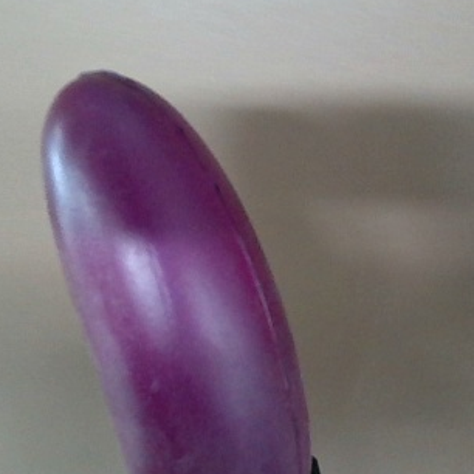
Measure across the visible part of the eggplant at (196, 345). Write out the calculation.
True size ≈ 3.3 cm
Endpoints: (97, 372), (286, 322)
Size in pixels = √((286 - 97)² + (372 - 322)²) = 196 px
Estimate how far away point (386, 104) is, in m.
0.188
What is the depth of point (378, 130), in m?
0.191
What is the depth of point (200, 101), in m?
0.192
